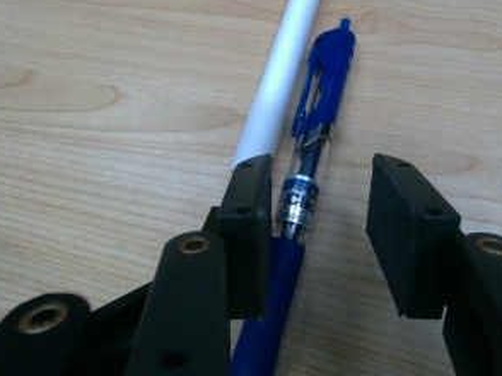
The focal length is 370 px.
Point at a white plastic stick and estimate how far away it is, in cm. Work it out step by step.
Location: (258, 139)
Edges: (268, 63), (297, 73)
Apparent size = √((297 − 268)² + (73 − 63)²) = 31 px
True size ≈ 1.1 cm
Depth = focal length × true size ÷ apparent size = 370 × 1.1 ÷ 31 = 13.1 cm
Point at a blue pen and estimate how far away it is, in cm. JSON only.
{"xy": [332, 52], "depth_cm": 14.0}
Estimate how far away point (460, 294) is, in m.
0.067
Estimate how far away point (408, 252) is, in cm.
7.4
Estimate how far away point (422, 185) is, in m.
0.081
